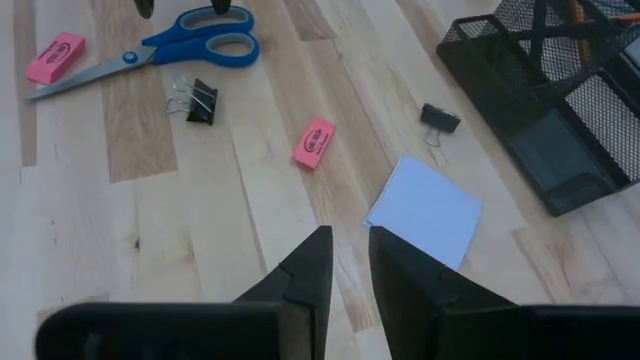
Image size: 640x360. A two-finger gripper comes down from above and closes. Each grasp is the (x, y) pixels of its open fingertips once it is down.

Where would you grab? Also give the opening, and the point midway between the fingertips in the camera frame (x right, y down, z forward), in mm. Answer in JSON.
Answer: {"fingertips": [[290, 133], [337, 155]], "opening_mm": 42, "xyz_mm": [-6, -30, 269]}

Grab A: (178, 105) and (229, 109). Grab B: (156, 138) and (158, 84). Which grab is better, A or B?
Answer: A

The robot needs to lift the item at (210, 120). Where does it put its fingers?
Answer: [[179, 102], [229, 109]]

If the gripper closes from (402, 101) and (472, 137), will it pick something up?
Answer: Yes

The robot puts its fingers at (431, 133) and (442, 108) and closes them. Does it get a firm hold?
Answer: Yes

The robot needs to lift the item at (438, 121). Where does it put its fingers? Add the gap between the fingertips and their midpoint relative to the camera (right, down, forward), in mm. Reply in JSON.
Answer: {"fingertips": [[433, 133], [439, 106]], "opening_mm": 34, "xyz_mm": [107, -57, 301]}

